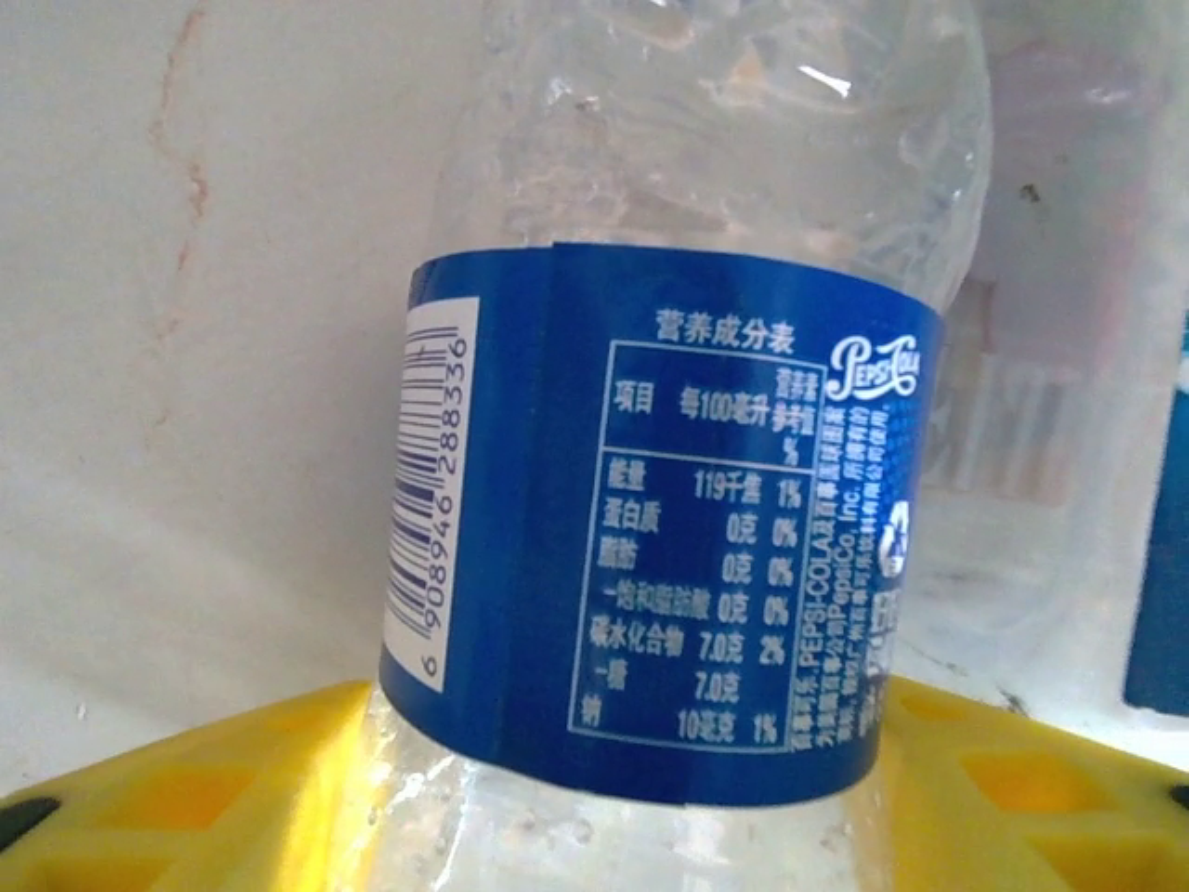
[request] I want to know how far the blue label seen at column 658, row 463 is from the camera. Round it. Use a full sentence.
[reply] The distance between the lens and the blue label seen at column 658, row 463 is 6 centimeters.
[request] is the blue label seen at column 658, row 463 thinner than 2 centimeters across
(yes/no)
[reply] No
